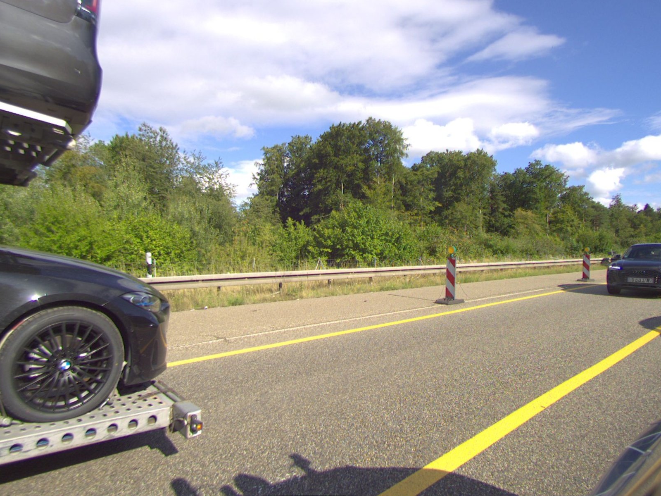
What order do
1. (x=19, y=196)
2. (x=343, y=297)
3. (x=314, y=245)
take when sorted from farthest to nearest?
(x=314, y=245) → (x=19, y=196) → (x=343, y=297)

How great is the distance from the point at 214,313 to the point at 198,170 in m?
45.1

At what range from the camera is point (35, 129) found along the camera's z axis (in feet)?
6.97

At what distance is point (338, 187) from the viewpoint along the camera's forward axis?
72.9 m

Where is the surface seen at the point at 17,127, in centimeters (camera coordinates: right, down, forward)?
(-166, -62, 209)

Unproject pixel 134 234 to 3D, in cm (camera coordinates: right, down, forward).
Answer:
(-874, -58, 1791)

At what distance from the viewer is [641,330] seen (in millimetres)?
7517

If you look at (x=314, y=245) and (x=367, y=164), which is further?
(x=367, y=164)

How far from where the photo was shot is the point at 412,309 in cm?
957

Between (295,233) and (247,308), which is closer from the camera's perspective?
(247,308)

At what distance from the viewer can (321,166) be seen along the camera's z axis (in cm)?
7539

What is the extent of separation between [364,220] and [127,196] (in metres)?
14.2

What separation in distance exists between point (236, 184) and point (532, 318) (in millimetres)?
50796

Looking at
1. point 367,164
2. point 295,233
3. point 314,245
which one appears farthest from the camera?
point 367,164

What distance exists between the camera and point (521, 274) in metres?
20.9

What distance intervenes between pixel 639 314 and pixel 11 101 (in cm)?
1132

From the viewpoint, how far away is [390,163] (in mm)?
75632

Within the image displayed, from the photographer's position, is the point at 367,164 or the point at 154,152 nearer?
the point at 154,152

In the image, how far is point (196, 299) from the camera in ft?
31.7

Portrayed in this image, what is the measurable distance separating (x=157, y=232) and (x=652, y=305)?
1803 cm

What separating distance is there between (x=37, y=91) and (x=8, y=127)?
370 millimetres

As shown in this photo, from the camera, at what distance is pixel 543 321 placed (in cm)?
842

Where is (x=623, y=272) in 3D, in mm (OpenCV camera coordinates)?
(9023, 722, 13150)
